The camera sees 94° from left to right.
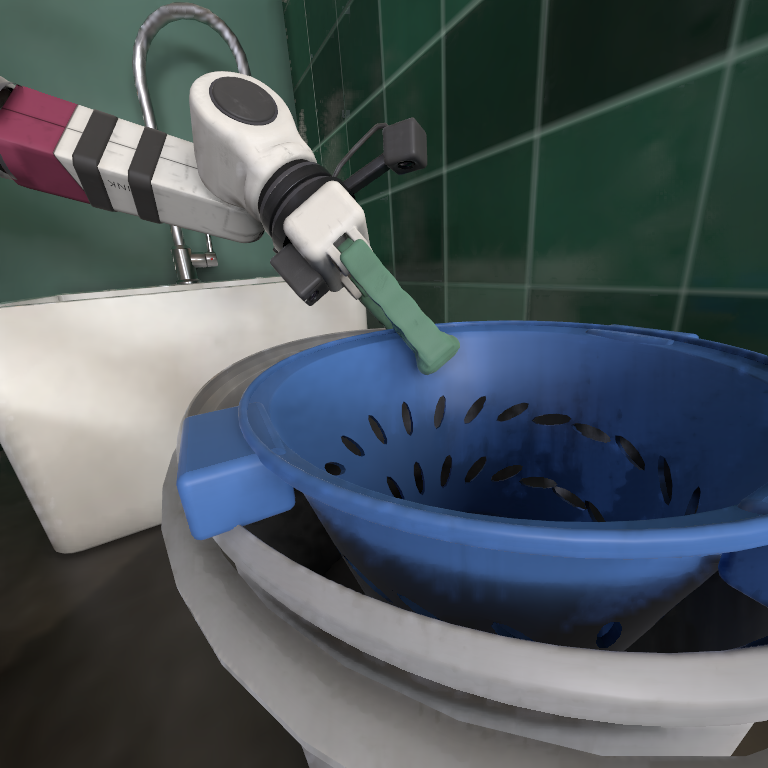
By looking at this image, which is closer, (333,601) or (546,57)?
(333,601)

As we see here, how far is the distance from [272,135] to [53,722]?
0.490 meters

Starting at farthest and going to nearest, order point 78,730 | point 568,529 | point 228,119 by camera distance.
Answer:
1. point 78,730
2. point 228,119
3. point 568,529

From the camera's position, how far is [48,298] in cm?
61.0

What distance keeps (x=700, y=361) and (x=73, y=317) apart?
559mm

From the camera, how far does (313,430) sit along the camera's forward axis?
0.624 ft

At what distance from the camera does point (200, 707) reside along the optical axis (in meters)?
0.294

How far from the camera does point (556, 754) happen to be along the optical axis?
0.069 m

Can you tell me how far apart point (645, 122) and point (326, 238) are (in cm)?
27.8

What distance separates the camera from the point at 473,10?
15.54 inches

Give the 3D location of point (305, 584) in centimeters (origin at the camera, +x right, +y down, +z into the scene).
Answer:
(-1.9, 4.8, 8.5)

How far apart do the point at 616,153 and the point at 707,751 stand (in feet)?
1.249

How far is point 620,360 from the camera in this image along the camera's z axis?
0.681ft

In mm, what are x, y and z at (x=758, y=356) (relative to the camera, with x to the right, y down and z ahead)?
(157, -12, 148)

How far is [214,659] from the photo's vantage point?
12.98 inches

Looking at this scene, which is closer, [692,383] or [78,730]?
[692,383]

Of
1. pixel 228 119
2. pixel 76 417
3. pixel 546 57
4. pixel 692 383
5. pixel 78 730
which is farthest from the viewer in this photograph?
pixel 76 417

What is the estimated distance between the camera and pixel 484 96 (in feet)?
1.333

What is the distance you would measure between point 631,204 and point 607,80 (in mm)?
105

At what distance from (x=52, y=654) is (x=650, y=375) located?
1.834 feet

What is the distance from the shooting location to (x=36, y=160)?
0.253 meters

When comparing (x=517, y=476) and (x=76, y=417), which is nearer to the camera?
(x=517, y=476)

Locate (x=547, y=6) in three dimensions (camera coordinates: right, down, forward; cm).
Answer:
(15.1, -34.8, 32.7)
